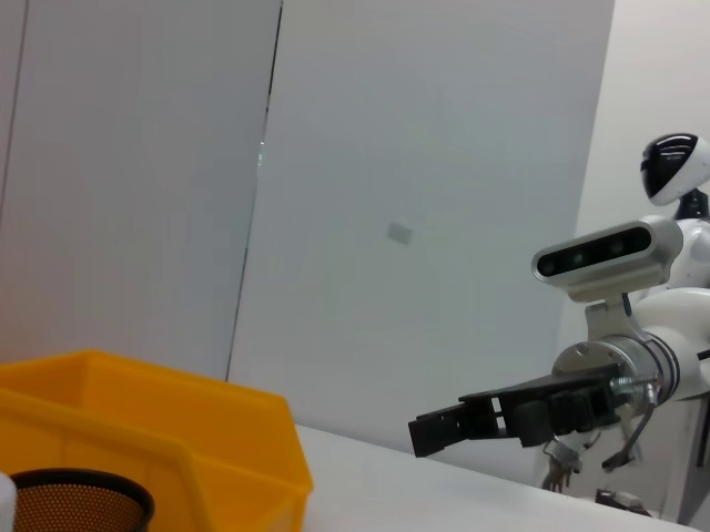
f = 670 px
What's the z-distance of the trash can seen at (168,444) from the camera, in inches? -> Looks like 15.5 in.
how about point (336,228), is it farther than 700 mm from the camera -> Yes
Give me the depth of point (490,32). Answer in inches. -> Its depth is about 31.7 in.
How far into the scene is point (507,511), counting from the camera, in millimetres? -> The depth is 686 mm.
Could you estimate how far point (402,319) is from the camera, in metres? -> I'd say 0.837 m.
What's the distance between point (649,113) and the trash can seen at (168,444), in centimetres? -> Roughly 273.9 cm.
